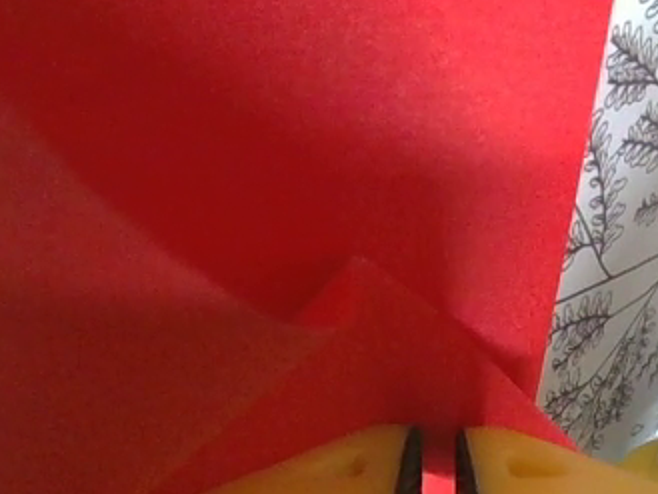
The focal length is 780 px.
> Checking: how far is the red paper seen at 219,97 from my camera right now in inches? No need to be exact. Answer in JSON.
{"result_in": 2}
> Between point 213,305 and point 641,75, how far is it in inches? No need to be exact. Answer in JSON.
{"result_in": 3}
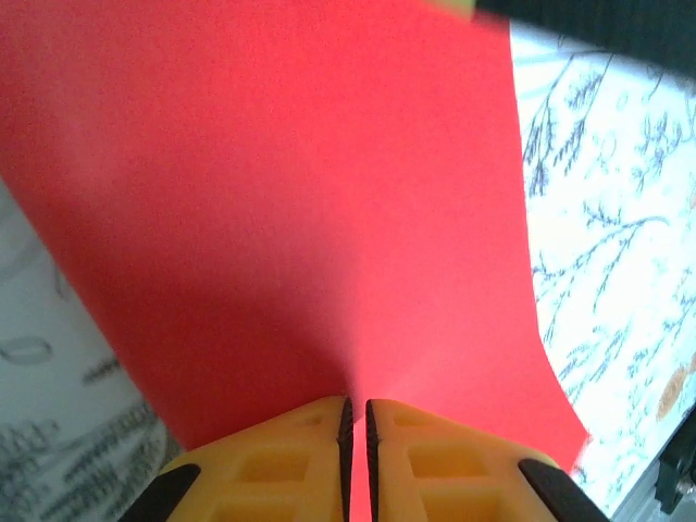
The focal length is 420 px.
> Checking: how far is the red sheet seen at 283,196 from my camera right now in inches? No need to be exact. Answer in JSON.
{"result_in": 3}
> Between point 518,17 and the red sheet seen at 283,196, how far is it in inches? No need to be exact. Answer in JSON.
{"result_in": 3}
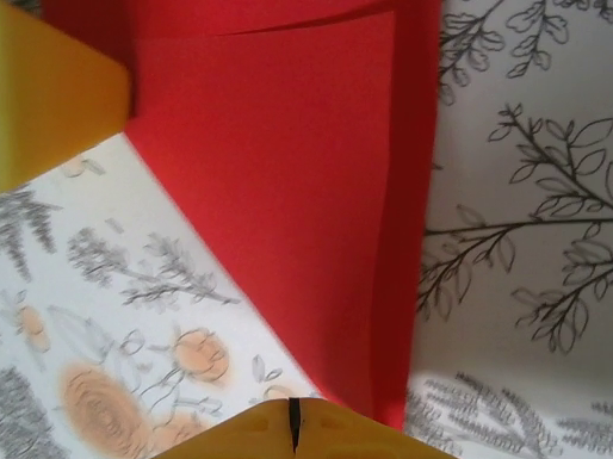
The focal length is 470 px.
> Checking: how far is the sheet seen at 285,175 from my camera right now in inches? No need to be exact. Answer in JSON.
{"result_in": 4}
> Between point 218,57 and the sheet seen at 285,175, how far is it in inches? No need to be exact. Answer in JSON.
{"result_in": 1}
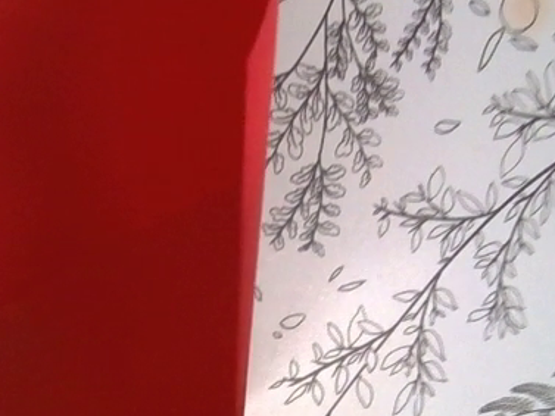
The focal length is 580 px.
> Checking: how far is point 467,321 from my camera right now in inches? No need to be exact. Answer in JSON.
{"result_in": 5}
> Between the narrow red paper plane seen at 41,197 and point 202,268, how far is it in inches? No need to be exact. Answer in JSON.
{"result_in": 1}
